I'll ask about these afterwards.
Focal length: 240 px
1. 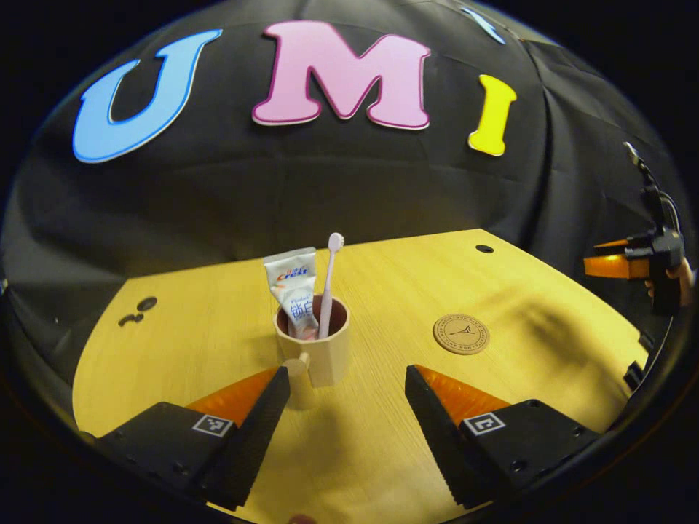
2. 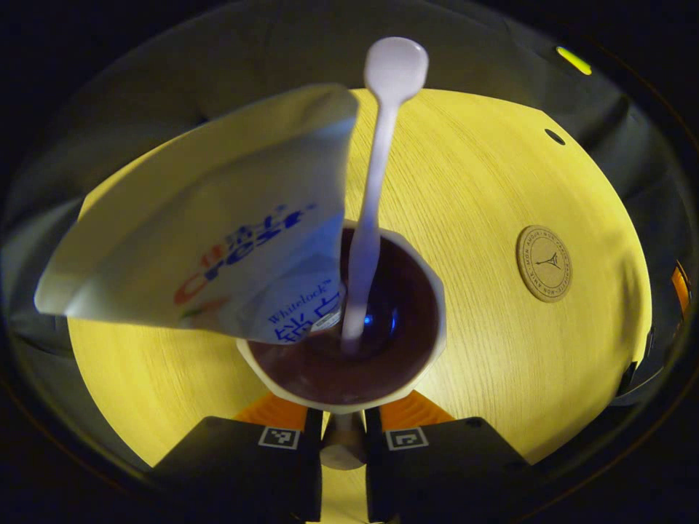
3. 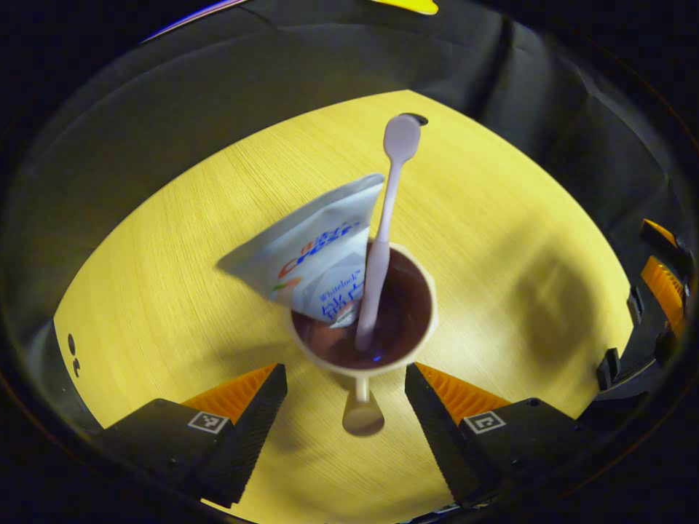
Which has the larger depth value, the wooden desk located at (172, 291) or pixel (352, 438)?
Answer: The wooden desk located at (172, 291).
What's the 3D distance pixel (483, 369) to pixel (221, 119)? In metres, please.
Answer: 0.487 m.
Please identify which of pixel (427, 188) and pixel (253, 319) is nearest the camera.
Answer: Pixel (253, 319).
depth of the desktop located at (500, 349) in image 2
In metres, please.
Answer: 0.166 m.
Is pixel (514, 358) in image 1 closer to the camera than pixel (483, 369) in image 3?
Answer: No.
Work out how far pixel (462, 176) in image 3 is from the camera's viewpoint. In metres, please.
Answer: 0.304 m.
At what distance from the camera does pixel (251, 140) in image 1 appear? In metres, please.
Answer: 0.334 m.
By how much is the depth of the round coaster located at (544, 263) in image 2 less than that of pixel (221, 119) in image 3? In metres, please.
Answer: 0.045 m.
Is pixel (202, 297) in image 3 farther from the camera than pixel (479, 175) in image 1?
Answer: No.
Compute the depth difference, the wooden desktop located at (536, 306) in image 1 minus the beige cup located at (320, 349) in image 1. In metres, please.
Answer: 0.165 m.
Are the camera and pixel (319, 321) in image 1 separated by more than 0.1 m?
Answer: Yes.
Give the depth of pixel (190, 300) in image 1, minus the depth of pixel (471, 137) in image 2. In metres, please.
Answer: 0.103 m.
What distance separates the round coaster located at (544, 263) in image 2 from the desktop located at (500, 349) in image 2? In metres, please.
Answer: 0.122 m.
